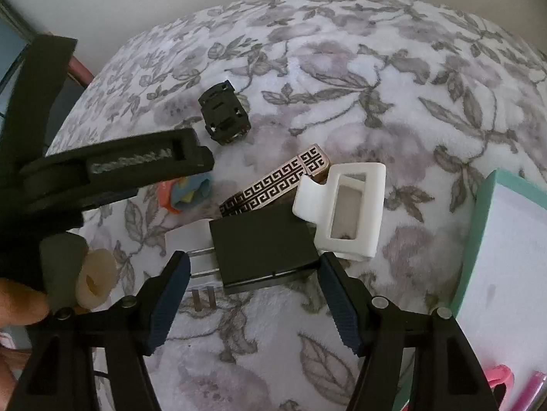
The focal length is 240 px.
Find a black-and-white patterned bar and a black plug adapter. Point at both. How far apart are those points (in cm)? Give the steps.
Black-and-white patterned bar: pixel (278, 176), depth ≈ 15.3 cm
Black plug adapter: pixel (262, 248), depth ≈ 11.8 cm
Difference across the image ≈ 4.0 cm
Depth difference = 15.3 − 11.8 = 3.5 cm
Total distance = √(difference across the image² + depth difference²) = √(4.0² + 3.5²) = 5.3 cm
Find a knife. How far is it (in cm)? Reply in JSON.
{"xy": [184, 196], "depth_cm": 17.9}
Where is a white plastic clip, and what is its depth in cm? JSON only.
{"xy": [345, 209], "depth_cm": 11.7}
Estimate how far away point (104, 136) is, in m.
0.33
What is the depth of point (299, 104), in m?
0.19
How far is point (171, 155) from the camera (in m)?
0.10
